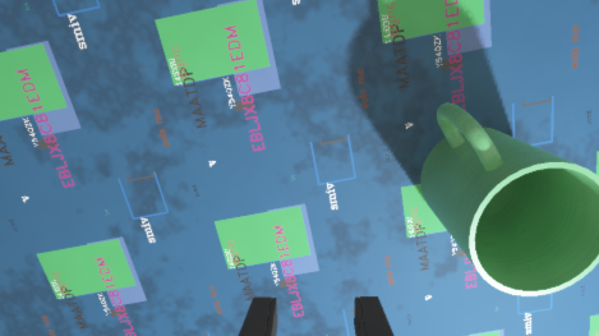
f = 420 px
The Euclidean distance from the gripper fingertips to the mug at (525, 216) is 23.4 centimetres.
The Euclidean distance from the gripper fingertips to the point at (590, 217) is 19.8 centimetres.
